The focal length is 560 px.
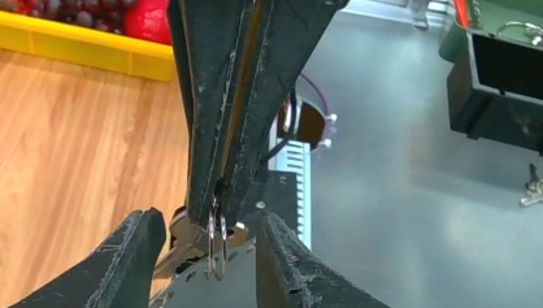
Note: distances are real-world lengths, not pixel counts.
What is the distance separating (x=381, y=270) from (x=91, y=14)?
43.3 centimetres

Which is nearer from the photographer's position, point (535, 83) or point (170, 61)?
point (170, 61)

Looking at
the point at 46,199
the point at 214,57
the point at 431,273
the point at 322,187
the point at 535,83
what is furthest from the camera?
the point at 535,83

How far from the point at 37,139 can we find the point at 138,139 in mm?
110

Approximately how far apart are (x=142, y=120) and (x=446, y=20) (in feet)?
1.680

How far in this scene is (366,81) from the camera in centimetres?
76.6

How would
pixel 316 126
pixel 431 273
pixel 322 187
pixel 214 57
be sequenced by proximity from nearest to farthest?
pixel 214 57, pixel 431 273, pixel 322 187, pixel 316 126

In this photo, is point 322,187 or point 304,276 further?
point 322,187

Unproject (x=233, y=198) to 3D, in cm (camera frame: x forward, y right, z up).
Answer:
(16.2, -1.2, -1.3)

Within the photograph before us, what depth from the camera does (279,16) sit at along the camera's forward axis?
13.5 centimetres

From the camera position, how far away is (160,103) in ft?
2.177

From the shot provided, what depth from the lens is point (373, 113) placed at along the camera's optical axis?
2.381ft

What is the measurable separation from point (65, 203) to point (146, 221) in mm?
453

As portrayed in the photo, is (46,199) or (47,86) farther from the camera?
(47,86)

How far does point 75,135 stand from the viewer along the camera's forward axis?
1.984 ft

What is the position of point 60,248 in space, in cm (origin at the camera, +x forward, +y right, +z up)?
(51.3, -20.1, -9.0)

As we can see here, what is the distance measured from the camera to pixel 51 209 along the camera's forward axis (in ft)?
1.762

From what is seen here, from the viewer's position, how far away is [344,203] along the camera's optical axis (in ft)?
2.033

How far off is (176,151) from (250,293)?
18.4cm

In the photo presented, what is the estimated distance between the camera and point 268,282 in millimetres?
115

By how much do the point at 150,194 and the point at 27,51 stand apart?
10.00 inches

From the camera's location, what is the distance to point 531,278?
1.999 ft

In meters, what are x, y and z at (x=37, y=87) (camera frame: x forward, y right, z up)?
(0.638, -0.278, 0.079)
